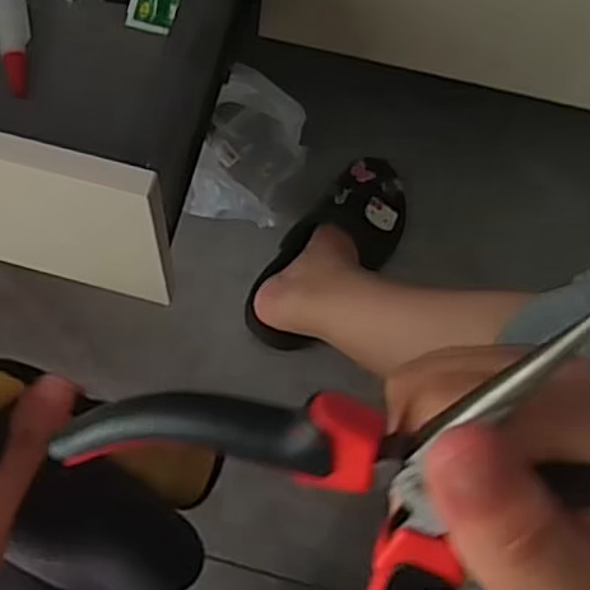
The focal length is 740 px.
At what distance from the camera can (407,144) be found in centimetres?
98.5

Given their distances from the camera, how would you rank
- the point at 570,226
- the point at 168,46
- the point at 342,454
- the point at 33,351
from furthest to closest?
the point at 570,226 > the point at 33,351 > the point at 168,46 > the point at 342,454

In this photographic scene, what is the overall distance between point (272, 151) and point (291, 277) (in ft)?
0.683

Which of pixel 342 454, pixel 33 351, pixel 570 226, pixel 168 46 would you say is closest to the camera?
pixel 342 454

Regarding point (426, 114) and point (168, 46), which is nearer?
point (168, 46)

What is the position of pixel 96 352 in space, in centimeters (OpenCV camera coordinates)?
(-22.6, 6.3, 83.5)

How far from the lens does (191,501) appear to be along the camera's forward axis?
0.464 metres

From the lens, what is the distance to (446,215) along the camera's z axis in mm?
983

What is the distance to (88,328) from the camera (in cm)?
83.0

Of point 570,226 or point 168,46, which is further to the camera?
point 570,226

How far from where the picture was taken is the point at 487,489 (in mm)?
154

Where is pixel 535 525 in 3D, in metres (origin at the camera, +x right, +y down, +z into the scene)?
(0.047, 0.045, 0.157)

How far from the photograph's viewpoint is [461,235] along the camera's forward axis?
977 mm

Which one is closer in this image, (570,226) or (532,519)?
(532,519)

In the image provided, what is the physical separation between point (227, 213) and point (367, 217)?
162 mm

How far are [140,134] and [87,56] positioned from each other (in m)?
0.231

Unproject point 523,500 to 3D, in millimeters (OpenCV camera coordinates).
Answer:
(45, 40, 157)

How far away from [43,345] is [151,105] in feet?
1.490

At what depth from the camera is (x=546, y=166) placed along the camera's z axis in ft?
3.053

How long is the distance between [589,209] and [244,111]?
0.435 m

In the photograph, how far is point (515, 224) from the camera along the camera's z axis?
95.4 centimetres

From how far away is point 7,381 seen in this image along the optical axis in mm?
259

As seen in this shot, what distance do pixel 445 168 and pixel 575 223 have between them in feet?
0.562
